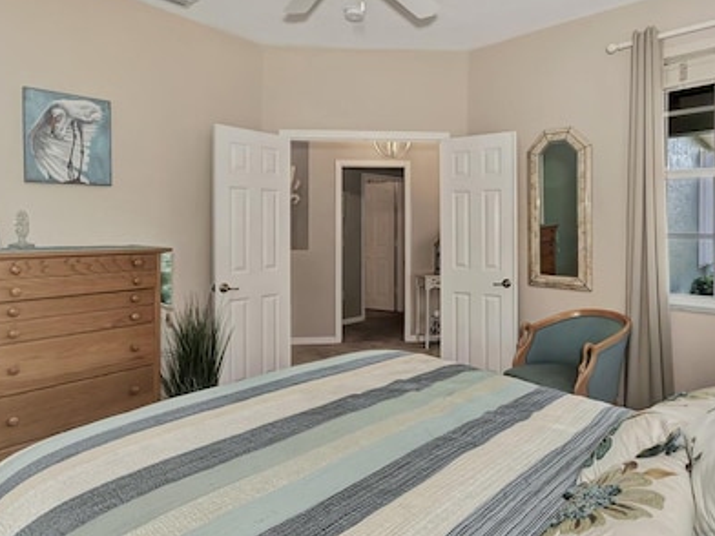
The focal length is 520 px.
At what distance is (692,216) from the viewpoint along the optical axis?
306 centimetres

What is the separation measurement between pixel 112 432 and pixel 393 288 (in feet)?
20.7

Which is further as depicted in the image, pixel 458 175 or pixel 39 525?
pixel 458 175

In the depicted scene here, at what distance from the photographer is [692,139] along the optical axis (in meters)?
3.01

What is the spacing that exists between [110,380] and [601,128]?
132 inches

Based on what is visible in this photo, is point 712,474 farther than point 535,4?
No

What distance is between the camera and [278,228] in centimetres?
414

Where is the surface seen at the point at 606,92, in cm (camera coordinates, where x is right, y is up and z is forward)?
(169, 120, 326)

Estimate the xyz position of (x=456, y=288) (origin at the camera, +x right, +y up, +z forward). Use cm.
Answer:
(81, -16, 413)

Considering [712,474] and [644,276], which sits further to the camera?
[644,276]

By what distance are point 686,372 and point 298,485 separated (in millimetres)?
2809

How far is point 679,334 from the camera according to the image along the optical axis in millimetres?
3045

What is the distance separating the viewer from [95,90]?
3.31 m

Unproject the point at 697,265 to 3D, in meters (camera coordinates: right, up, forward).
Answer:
(2.15, 0.02, 3.06)

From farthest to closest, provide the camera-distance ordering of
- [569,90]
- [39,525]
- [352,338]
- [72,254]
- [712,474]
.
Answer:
[352,338], [569,90], [72,254], [39,525], [712,474]

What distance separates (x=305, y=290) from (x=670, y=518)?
539cm

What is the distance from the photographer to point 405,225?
6113 millimetres

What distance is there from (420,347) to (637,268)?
3036 mm

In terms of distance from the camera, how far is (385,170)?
286 inches

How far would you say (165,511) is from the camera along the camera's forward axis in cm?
113

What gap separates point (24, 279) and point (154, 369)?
32.7 inches

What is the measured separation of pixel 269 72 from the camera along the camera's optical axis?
4.19m

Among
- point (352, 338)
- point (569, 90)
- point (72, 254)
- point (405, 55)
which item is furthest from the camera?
point (352, 338)
